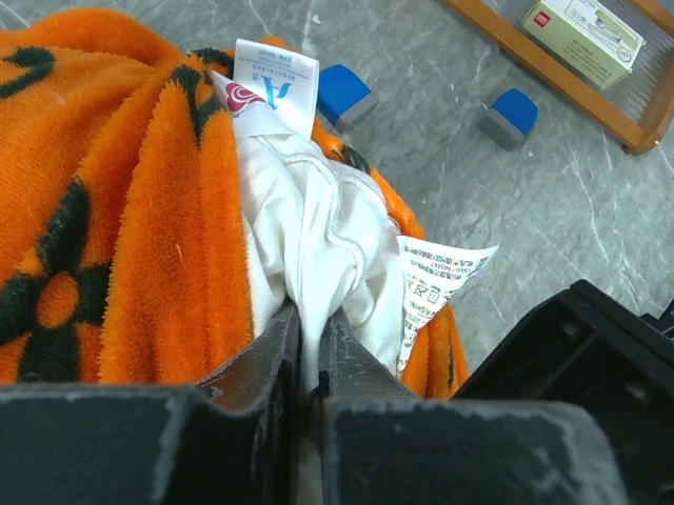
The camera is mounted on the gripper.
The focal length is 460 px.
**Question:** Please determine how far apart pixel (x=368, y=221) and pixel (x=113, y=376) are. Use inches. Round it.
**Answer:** 4 in

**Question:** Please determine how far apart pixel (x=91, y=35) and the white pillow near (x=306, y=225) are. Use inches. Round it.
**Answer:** 5 in

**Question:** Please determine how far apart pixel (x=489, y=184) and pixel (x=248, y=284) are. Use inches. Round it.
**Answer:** 14 in

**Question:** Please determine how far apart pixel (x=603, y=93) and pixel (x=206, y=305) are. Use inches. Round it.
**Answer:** 20 in

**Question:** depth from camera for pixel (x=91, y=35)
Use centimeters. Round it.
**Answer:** 19 cm

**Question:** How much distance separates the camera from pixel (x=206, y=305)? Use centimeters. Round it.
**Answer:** 13 cm

